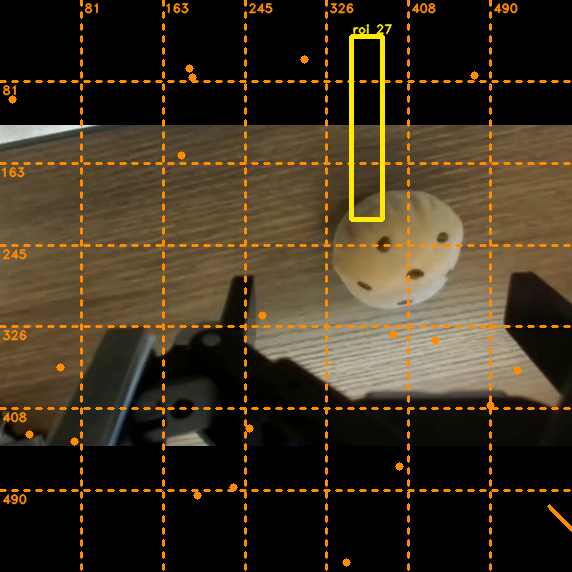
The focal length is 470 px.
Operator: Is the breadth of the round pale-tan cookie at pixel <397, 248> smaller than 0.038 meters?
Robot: no
